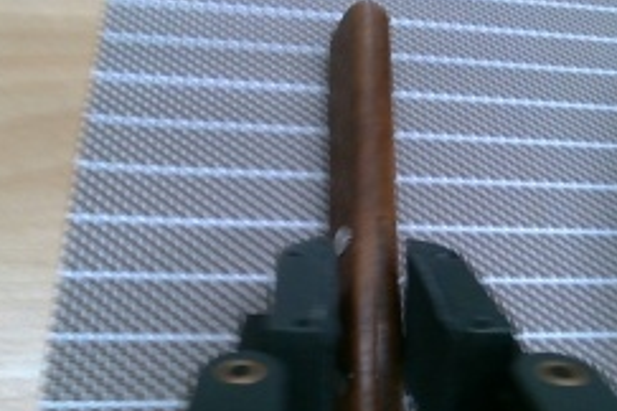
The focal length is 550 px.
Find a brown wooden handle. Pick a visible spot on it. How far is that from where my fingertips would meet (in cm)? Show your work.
Where the fingertips would meet: pixel (364, 293), depth ≈ 11.4 cm
Brown wooden handle: pixel (359, 64), depth ≈ 11.3 cm
Forward = object depth - fingertip depth = 11.3 - 11.4 = -0.1 cm
Right of the fingertips ≈ -0.1 cm
Down from the fingertips ≈ -4.7 cm
Total distance = √(forward² + right² + down²) = √((-0.1)² + (-0.1)² + (-4.7)²) = 4.7 cm
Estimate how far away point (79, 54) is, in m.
0.134
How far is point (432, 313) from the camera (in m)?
0.079
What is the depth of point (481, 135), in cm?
14.0
